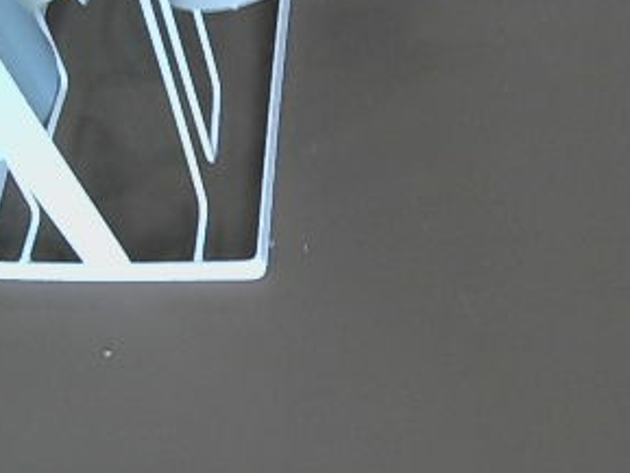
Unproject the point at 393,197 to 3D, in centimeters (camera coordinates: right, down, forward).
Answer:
(3.4, -1.7, 43.8)

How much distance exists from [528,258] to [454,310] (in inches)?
1.50

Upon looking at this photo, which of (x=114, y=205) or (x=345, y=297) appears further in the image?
(x=114, y=205)

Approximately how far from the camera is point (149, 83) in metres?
0.484

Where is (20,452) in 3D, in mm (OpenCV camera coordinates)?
(-120, 88, 407)

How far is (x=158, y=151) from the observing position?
0.465 m

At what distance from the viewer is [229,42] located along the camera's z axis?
1.599 ft

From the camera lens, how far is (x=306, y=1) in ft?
1.625

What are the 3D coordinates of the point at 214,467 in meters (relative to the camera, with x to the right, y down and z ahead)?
(-0.039, 0.090, 0.393)

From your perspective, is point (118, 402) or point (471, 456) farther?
point (118, 402)

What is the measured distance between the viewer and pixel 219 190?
1.472 feet

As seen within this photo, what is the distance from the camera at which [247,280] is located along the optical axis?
1.408 feet

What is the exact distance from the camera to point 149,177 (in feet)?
1.506

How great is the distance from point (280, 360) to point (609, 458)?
0.132m

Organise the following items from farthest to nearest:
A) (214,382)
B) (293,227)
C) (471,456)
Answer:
(293,227), (214,382), (471,456)

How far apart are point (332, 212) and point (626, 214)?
123mm

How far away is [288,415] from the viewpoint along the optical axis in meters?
0.399

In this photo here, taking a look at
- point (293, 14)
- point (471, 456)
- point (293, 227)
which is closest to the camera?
point (471, 456)

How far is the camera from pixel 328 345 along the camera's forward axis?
410 millimetres

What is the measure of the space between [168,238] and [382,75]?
125mm

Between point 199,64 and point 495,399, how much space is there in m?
0.213
